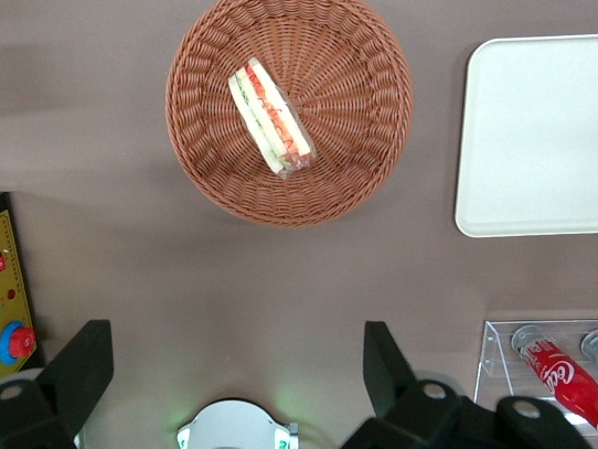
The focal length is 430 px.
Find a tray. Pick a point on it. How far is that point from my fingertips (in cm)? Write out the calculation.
Where the fingertips would meet: at (241, 327), depth ~ 16.3 cm
Tray: at (541, 167), depth ~ 57.7 cm
Ahead = object depth - fingertip depth = 57.7 - 16.3 = 41.4 cm
Right of the fingertips ~ 37.6 cm
Down from the fingertips ~ -8.3 cm
Distance = sqrt(ahead**2 + right**2 + down**2) = sqrt(41.4**2 + 37.6**2 + (-8.3)**2) = 56.5 cm
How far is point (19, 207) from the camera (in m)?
0.610
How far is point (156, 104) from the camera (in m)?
0.563
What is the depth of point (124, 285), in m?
0.643
